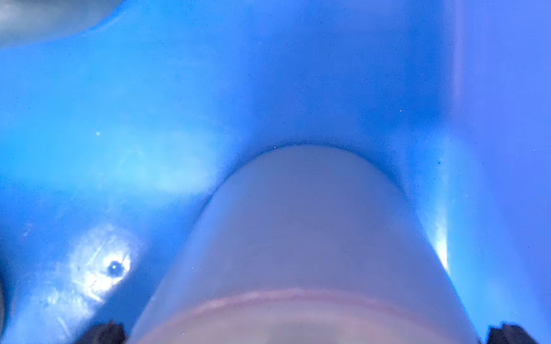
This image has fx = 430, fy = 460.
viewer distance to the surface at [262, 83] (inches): 5.6
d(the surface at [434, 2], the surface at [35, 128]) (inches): 5.6
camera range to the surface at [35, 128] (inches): 6.2
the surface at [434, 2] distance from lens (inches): 5.0
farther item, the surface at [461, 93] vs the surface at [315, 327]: surface at [461, 93]
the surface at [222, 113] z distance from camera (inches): 5.8
